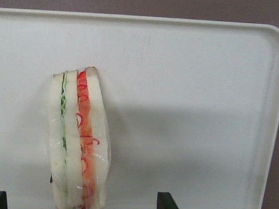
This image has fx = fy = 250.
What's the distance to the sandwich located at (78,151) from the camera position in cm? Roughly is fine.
around 22 cm

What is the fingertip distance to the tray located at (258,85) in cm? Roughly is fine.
around 22 cm

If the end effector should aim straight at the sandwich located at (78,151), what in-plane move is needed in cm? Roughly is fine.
1 cm to the left; 1 cm up

